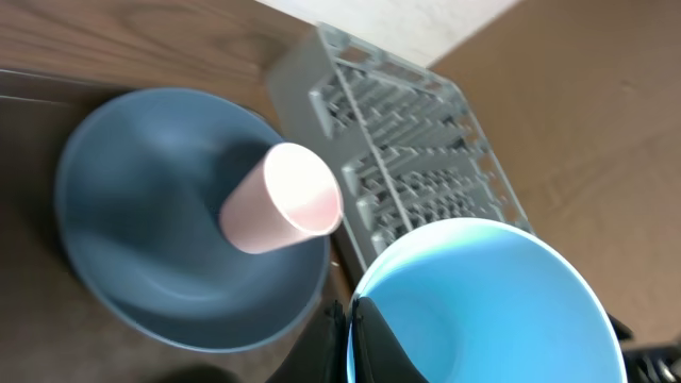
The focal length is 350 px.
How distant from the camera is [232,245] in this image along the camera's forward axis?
0.976 feet

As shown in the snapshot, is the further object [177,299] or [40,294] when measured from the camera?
[177,299]

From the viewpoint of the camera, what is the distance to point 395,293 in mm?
145

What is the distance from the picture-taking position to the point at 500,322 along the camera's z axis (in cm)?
12.9

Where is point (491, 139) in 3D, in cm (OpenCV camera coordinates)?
(38.2, -13.5, 89.0)

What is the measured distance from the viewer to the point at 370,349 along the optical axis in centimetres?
6.3

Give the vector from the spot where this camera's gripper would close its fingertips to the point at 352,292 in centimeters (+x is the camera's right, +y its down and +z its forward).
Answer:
(1.2, 7.8, 29.0)

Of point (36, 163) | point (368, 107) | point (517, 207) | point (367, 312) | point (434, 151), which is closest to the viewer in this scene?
point (367, 312)

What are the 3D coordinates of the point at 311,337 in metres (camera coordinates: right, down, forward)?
(-0.006, 0.029, 0.068)

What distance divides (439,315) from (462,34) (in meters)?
0.881

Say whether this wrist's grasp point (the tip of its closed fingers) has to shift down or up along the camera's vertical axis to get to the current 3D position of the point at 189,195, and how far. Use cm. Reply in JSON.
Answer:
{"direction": "up", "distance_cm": 3.1}

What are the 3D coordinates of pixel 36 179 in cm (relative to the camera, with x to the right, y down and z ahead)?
(-19.4, -0.8, 21.7)

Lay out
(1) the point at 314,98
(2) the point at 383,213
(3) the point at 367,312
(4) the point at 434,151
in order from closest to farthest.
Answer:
(3) the point at 367,312 → (2) the point at 383,213 → (1) the point at 314,98 → (4) the point at 434,151

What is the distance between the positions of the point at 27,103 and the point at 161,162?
88 millimetres

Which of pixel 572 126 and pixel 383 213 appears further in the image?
pixel 572 126

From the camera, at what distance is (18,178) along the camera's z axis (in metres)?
0.210

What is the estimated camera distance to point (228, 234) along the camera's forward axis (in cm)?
28.6

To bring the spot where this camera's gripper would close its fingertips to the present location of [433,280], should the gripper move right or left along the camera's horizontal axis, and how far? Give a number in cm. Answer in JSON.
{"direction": "right", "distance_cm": 3.8}

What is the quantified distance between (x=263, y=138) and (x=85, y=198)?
152 mm

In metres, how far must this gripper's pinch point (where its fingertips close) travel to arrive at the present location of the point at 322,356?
0.034

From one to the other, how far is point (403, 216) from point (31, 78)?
11.98 inches

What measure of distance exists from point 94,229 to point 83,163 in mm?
42

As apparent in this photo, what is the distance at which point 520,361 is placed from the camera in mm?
121

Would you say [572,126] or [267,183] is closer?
[267,183]

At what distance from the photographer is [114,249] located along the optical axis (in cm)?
22.7

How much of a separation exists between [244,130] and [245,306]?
15.5 centimetres

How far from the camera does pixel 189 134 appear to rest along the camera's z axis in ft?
0.975
